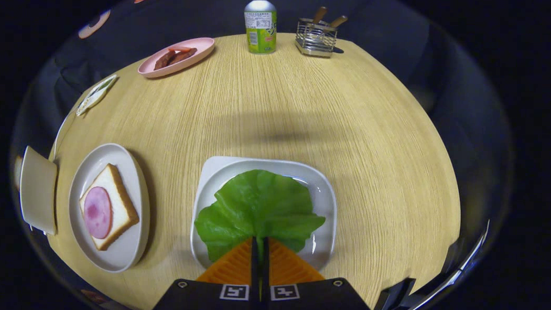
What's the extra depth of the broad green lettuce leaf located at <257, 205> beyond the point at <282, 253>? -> around 3.8 cm
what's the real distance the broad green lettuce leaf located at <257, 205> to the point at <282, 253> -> around 5.3 cm
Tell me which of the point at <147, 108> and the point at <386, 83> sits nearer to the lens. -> the point at <147, 108>
